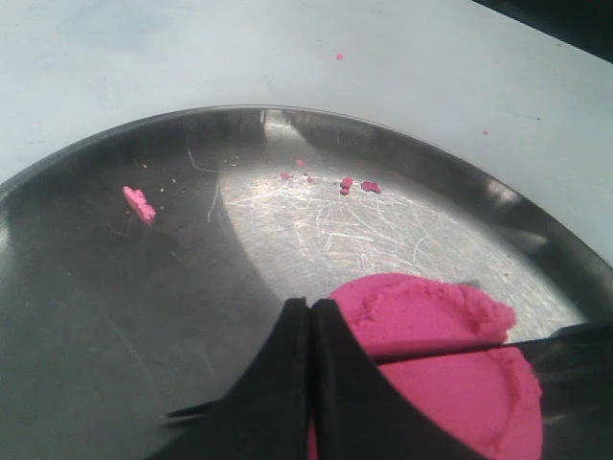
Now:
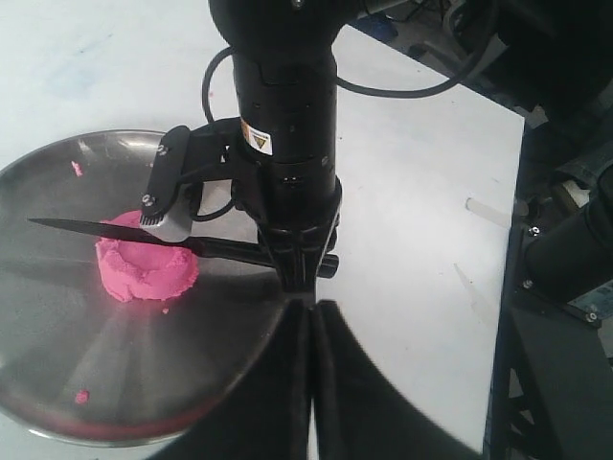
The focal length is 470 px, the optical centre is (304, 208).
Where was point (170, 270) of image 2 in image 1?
[526, 415]
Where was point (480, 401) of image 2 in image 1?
out of view
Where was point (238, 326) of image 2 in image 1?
out of view
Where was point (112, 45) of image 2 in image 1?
out of view
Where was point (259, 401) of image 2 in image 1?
on the gripper
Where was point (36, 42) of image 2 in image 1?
out of view
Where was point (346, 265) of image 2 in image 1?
out of view
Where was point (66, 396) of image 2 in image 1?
out of view
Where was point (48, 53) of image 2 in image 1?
out of view
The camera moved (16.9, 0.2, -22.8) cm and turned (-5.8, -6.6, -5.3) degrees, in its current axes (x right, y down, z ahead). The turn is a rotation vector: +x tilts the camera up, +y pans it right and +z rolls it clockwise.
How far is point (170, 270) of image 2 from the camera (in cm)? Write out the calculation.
Same point in image 1: (526, 415)
Lens distortion: small
Without the rotation = (526, 415) rotated by (5.8, 6.6, 5.3) degrees = (566, 393)
Parallax in x = 566 - 170 = 396 px
Pixels from centre = 566 - 304 = 262 px
Depth = (focal length * move right - pixels from centre * move ahead) / parallax = (470 * 16.9 - 262 * (-22.8)) / 396 = (7943 - (-5973.6)) / 396 = 13916.6 / 396 = 35.1 cm
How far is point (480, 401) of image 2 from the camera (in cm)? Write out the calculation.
Same point in image 1: out of view, so can't triangulate
Depth ≈ 39.7 cm
